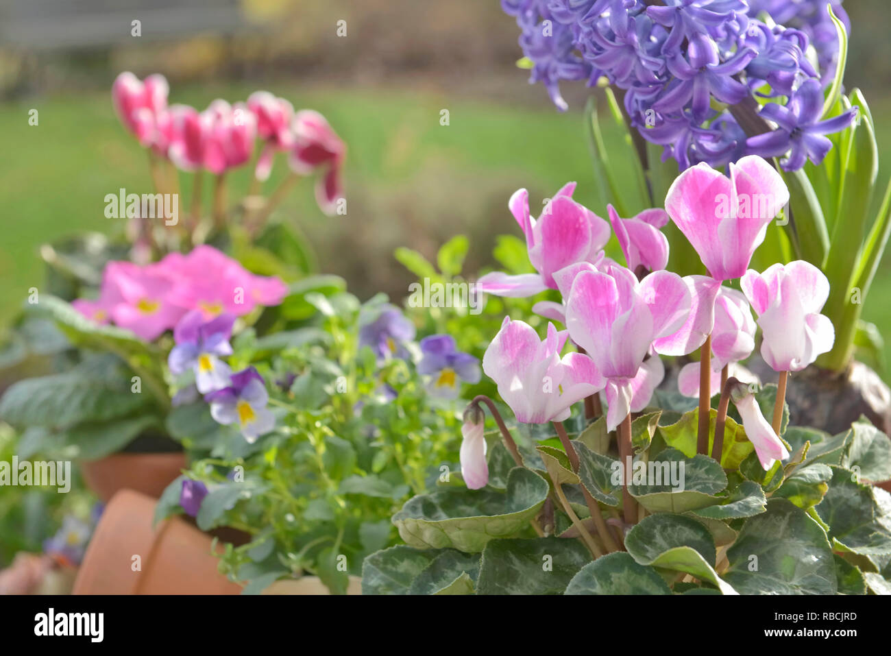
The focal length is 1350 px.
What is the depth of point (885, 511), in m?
0.532
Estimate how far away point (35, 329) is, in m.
0.916
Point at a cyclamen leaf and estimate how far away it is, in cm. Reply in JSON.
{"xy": [471, 513], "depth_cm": 54.1}
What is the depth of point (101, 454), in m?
0.799
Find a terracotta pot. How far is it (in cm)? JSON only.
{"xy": [156, 554], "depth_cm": 69.1}
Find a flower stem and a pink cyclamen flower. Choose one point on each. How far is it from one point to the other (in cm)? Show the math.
Flower stem: pixel (704, 395), depth ≈ 50.5 cm
Pink cyclamen flower: pixel (624, 325), depth ≈ 45.9 cm
Offset in the image plane ≈ 4.5 cm
Depth offset = 50.5 − 45.9 = 4.6 cm
Straight-line distance = √(offset in the image plane² + depth offset²) = √(4.5² + 4.6²) = 6.4 cm
